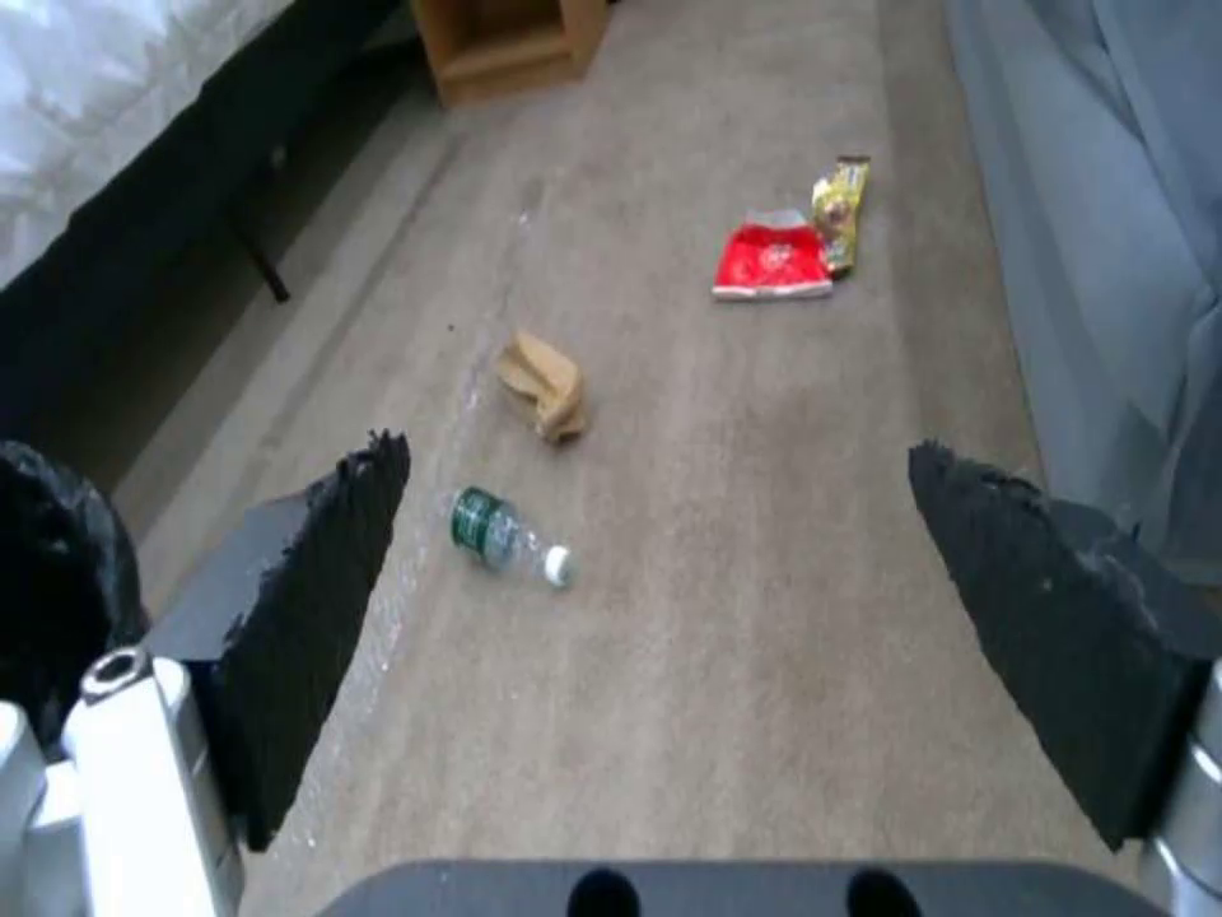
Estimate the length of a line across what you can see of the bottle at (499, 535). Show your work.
Physical size ~ 15.8 cm
Endpoints: (452, 503), (569, 582)
Size in pixels = sqrt((569 - 452)**2 + (582 - 503)**2) = 141 px
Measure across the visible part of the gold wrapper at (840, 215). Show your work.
Physical size ~ 6.7 cm
Endpoints: (812, 211), (857, 218)
Size in pixels = sqrt((857 - 812)**2 + (218 - 211)**2) = 46 px
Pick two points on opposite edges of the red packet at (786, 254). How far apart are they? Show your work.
Physical size ~ 14.2 cm
Endpoints: (722, 257), (822, 253)
Size in pixels = sqrt((822 - 722)**2 + (257 - 253)**2) = 100 px
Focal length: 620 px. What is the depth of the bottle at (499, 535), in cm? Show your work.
Depth = focal length * physical size / size in pixels = 620 * 15.8 / 141 = 69.5 cm
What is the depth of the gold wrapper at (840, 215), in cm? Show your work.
Depth = focal length * physical size / size in pixels = 620 * 6.7 / 46 = 90.3 cm
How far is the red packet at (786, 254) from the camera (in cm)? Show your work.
Depth = focal length * physical size / size in pixels = 620 * 14.2 / 100 = 88.0 cm
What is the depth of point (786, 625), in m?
0.617
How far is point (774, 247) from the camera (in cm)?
89.7
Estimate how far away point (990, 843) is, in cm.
47.5
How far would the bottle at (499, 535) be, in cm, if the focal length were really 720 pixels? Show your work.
Depth = focal length * physical size / size in pixels = 720 * 15.8 / 141 = 80.7 cm
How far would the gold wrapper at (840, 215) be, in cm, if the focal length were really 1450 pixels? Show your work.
Depth = focal length * physical size / size in pixels = 1450 * 6.7 / 46 = 211.2 cm
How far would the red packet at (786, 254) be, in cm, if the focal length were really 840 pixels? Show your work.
Depth = focal length * physical size / size in pixels = 840 * 14.2 / 100 = 119.3 cm
